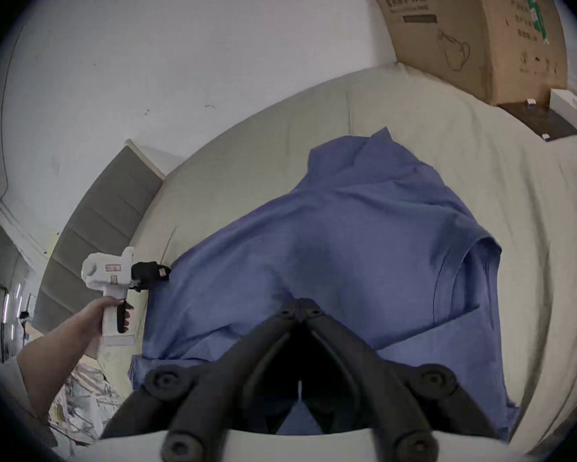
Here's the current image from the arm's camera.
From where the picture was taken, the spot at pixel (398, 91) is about 38.1 cm away.
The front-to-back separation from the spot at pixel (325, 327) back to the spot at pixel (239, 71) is 58.4 cm.
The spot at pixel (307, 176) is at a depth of 32.5 cm.
